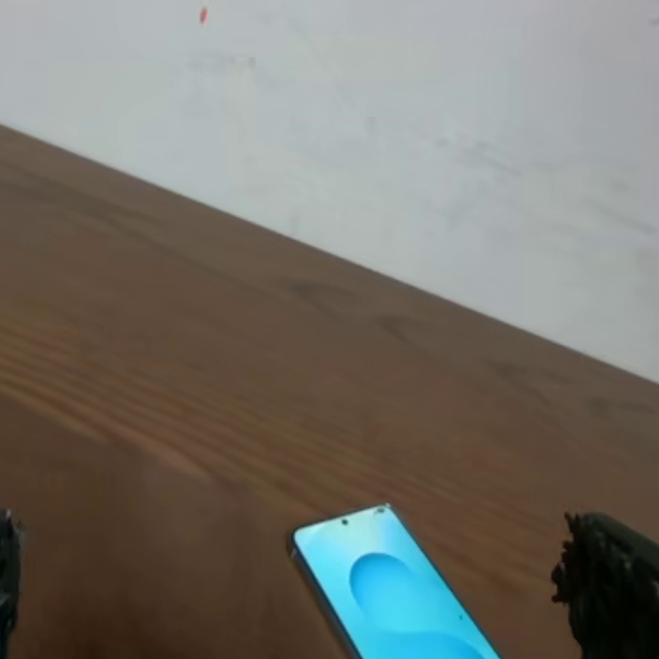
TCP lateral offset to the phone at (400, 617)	5.1 centimeters to the right
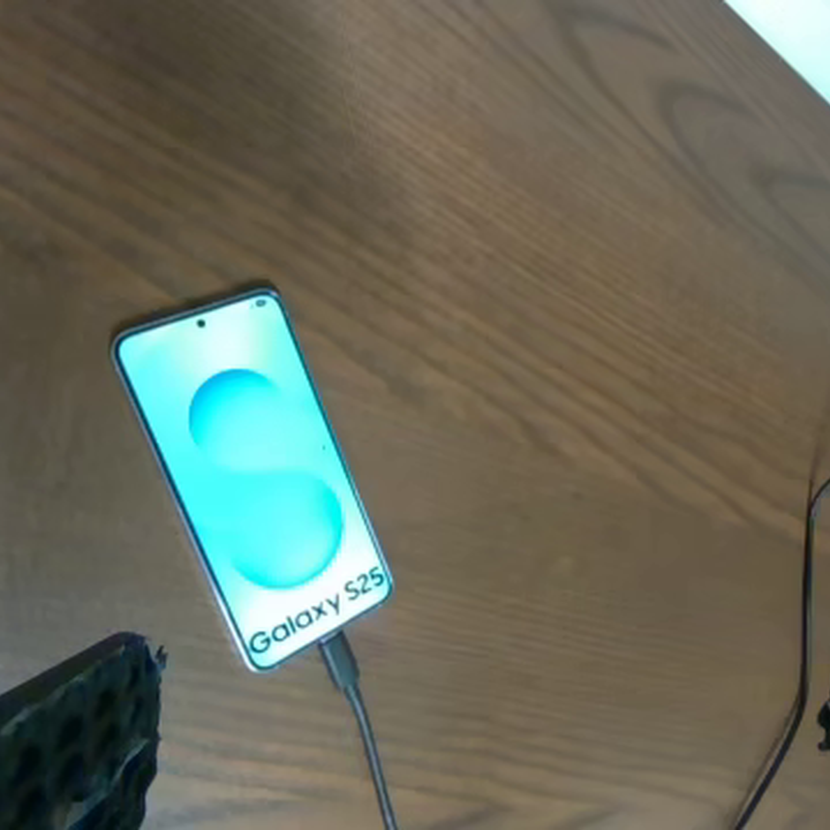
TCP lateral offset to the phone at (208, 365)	11.3 centimeters to the left
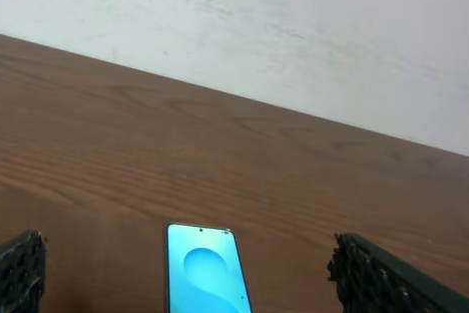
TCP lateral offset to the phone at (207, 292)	1.5 centimeters to the right
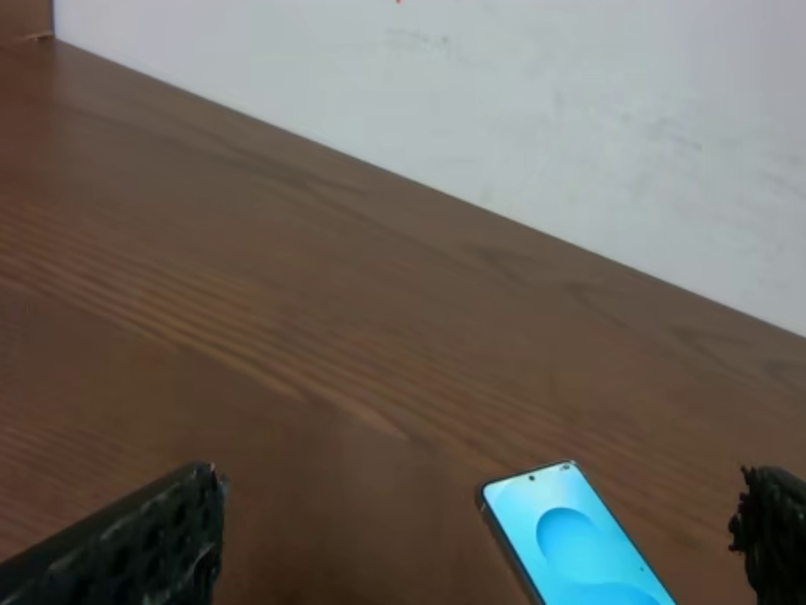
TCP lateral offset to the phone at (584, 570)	5.0 centimeters to the right
